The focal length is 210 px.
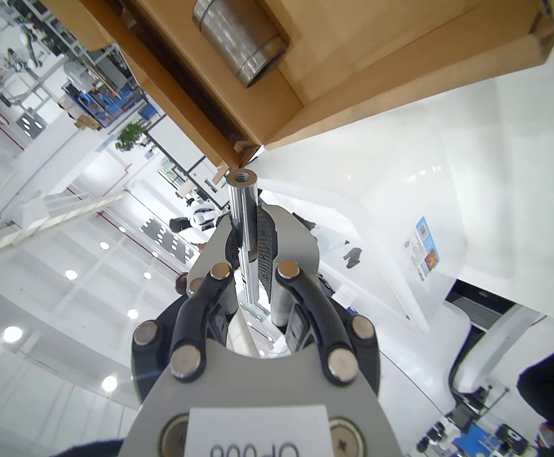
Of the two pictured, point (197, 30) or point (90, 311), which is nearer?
point (197, 30)

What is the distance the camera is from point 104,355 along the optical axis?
274.3cm

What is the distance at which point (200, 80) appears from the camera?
0.721ft

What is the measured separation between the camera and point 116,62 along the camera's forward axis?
13.457ft

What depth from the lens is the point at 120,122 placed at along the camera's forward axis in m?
5.18

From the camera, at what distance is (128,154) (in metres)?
5.69

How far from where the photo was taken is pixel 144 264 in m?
5.27

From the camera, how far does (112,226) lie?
5.33 m

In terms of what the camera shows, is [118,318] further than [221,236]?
Yes

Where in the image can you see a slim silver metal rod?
(243, 194)

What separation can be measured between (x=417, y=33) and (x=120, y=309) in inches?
192.97

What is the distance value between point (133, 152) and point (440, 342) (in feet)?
23.36

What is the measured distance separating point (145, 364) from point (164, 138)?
1601 millimetres

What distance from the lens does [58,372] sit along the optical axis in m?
2.47

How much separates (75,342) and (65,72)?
16.208ft

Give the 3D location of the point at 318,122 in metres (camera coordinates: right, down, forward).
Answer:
(0.028, -0.055, 0.117)

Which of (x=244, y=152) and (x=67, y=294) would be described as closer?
(x=244, y=152)

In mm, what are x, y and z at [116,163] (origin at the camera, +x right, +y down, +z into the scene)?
(-4240, -1505, 5570)
